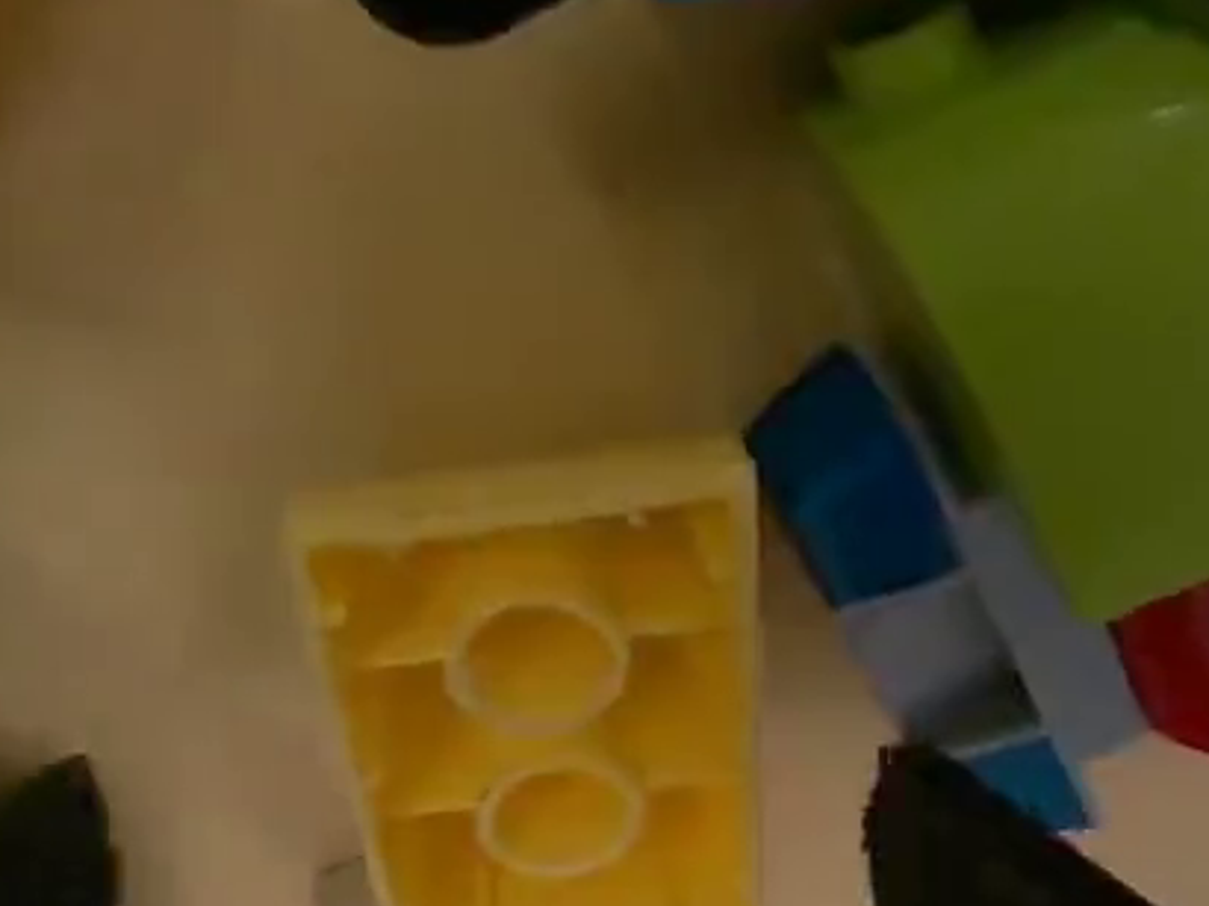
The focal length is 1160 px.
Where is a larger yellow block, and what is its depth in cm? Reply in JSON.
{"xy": [532, 630], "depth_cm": 9.3}
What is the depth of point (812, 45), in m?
0.089
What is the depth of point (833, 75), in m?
0.090
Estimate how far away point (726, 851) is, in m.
0.100
